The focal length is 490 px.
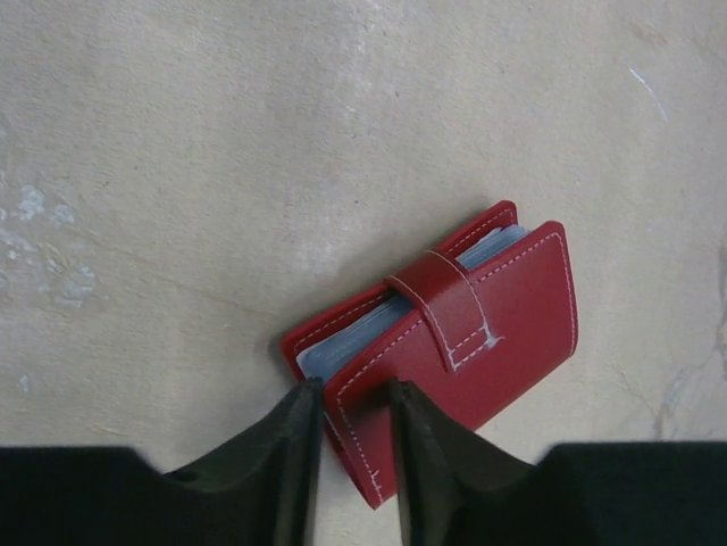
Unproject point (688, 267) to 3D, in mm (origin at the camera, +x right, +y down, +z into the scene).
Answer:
(177, -3, 266)

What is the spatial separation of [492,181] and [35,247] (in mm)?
159

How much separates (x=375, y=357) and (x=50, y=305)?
9.5 cm

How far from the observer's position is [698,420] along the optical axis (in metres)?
0.299

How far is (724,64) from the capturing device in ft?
0.815

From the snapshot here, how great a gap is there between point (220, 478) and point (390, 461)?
101 millimetres

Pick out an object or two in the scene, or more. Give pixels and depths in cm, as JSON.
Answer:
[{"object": "card holder", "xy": [486, 330], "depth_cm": 16.8}, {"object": "table", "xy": [100, 170], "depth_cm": 13.9}, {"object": "red strap", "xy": [442, 296], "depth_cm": 15.6}]

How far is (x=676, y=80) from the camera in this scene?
0.772 feet

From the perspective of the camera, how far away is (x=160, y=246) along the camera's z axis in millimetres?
149

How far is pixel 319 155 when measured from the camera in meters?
0.166

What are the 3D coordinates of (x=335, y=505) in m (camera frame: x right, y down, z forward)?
(-0.011, 0.092, 0.194)

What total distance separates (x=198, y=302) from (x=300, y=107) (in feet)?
0.232

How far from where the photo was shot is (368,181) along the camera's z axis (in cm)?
17.5

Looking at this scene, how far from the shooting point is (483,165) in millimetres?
195

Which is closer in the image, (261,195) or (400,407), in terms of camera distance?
(400,407)

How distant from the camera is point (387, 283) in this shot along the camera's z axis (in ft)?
0.549

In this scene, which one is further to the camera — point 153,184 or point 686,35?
point 686,35

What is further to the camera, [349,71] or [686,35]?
[686,35]
